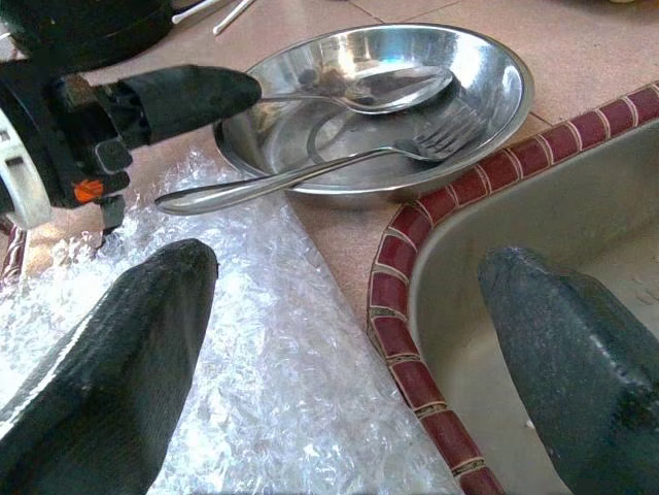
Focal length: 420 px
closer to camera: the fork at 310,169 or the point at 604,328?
point at 604,328
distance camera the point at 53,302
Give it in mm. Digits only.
165
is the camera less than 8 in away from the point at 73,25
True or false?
false
